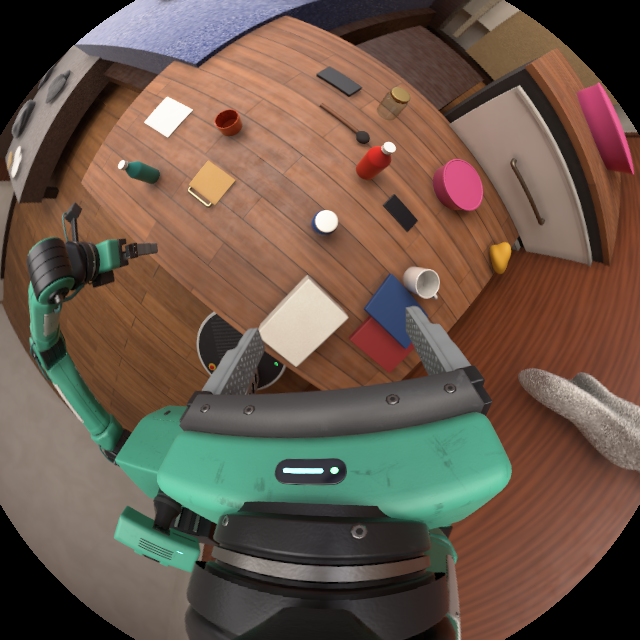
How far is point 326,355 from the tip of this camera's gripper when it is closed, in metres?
0.611

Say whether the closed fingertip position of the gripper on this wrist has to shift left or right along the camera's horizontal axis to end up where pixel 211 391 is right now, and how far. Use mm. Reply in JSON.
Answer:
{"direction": "left", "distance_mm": 66}

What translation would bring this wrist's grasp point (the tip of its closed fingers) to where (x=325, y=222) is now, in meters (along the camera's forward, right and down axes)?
(0.354, 0.005, -0.250)

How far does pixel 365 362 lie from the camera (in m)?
0.790

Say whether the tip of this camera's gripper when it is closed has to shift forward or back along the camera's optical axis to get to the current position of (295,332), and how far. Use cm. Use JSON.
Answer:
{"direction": "forward", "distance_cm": 46.4}

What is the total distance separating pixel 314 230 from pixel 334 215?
8.0cm

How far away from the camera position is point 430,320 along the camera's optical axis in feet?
2.498

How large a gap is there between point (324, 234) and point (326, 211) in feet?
0.213

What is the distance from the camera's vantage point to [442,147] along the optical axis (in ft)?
1.791

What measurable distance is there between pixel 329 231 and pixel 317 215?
51 millimetres

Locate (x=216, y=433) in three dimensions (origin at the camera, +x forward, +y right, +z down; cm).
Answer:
(6.7, -3.7, 4.1)

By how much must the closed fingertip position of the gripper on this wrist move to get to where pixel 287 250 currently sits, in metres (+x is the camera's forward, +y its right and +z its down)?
(0.472, -0.106, -0.214)

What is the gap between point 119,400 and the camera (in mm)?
1600

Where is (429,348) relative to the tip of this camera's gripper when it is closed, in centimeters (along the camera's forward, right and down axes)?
(-5.7, 4.9, 0.8)

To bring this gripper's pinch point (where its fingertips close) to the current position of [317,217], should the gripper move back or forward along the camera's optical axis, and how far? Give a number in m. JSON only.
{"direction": "forward", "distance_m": 0.348}

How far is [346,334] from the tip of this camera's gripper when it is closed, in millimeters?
588

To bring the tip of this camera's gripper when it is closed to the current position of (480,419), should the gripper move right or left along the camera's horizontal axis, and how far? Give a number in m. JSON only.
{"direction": "right", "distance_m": 0.038}

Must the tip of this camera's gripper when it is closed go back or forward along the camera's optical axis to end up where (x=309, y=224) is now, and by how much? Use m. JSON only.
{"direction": "forward", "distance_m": 0.452}

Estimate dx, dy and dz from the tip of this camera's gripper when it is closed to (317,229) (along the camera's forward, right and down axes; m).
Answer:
(0.379, -0.015, -0.241)

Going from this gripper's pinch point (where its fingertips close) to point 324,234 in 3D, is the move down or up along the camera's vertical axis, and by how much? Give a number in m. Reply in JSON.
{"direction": "up", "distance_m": 0.231}
